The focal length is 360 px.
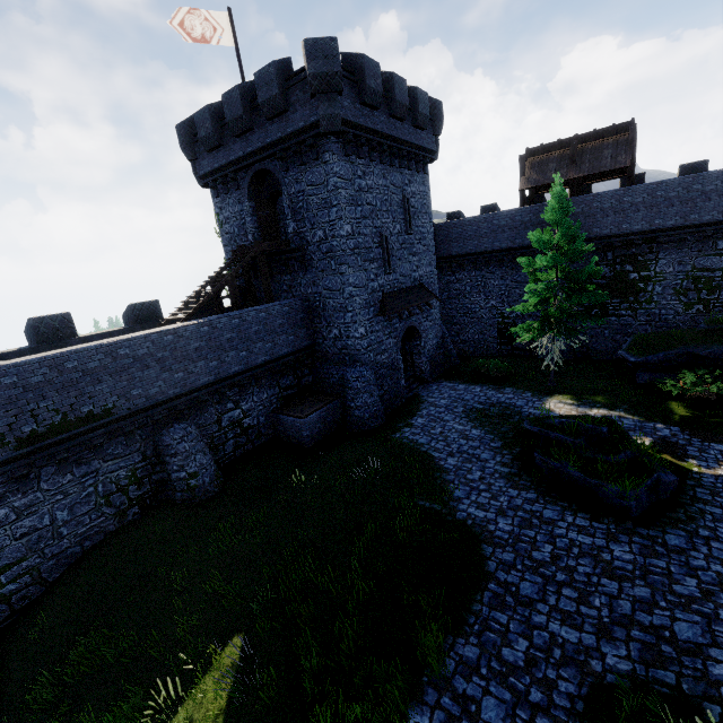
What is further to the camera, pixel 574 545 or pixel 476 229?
pixel 476 229

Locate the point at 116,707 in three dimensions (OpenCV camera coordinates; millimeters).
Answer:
(-5412, 7662, 8000)

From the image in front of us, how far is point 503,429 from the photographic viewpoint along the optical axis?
54.3 feet

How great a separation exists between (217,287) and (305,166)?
710cm

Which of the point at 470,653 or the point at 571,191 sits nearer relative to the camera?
the point at 470,653

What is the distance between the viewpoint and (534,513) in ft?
35.3

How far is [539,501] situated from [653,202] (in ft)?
64.4

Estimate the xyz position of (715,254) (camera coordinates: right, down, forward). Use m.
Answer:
(19.62, -5.92, 20.03)

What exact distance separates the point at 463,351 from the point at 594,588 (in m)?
23.3

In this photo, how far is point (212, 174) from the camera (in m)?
20.6

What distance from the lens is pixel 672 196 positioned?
787 inches

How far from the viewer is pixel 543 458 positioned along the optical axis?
12.3 metres

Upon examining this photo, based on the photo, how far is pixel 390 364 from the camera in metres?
20.6

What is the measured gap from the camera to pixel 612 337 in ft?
78.6

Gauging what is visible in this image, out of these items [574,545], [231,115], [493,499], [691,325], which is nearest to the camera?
[574,545]

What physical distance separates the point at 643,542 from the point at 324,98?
1875 centimetres

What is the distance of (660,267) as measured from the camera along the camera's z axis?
21.5m

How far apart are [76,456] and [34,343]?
5586 mm

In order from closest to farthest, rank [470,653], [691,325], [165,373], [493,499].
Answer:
1. [470,653]
2. [493,499]
3. [165,373]
4. [691,325]

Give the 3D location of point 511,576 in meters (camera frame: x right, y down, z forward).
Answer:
(3.70, 5.32, 8.94)

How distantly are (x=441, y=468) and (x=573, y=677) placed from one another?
296 inches

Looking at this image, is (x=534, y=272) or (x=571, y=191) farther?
(x=571, y=191)

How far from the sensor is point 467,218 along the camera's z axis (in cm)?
2664
